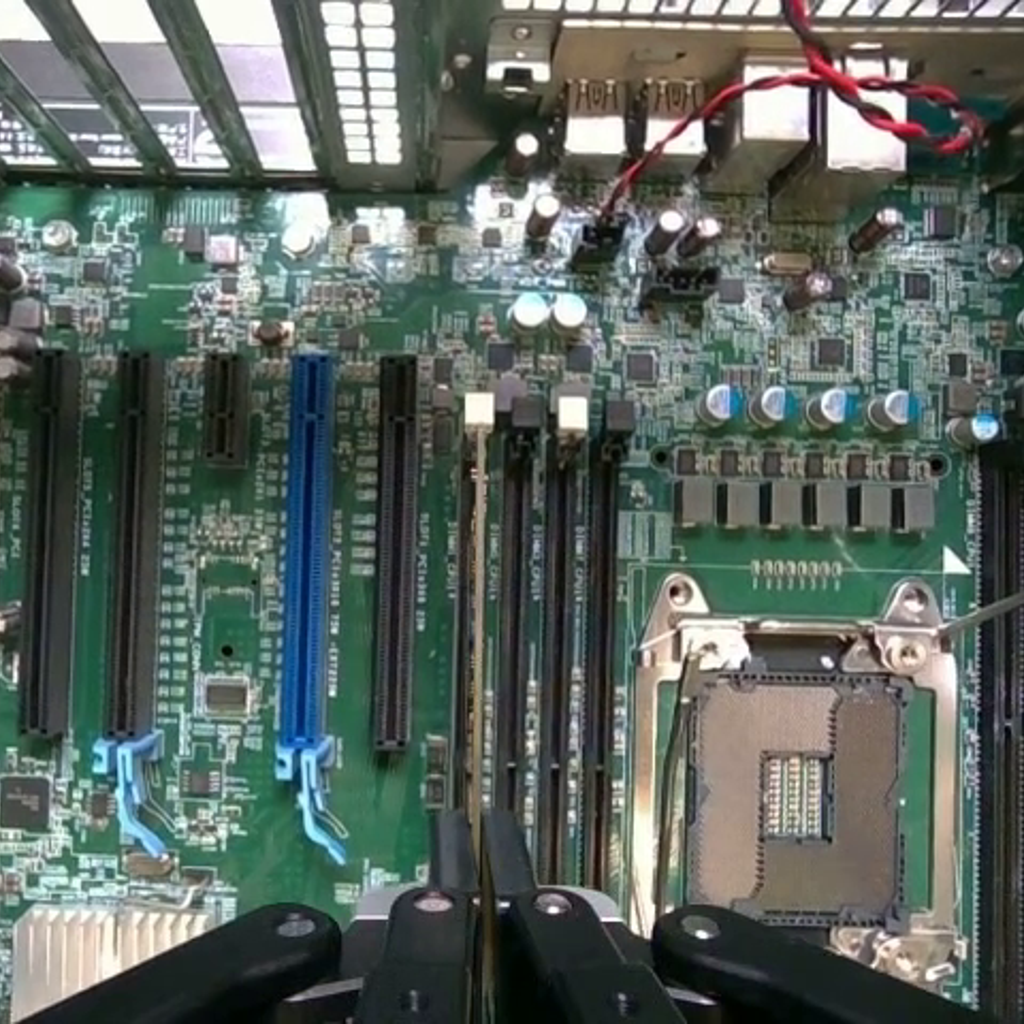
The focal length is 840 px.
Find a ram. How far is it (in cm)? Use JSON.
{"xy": [470, 638], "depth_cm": 19.8}
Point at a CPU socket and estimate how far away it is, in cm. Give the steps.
Position in the image: (801, 779)
Edge pixels: (689, 794), (896, 802)
Span in the image = √((896 - 689)² + (802 - 794)²) = 207 px
Physical span ≈ 4.9 cm
Distance from the camera = focal length · physical span / span in the image = 840 · 4.9 / 207 = 19.9 cm
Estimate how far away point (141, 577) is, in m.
0.20
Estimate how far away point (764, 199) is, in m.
0.20
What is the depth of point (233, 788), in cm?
20.0
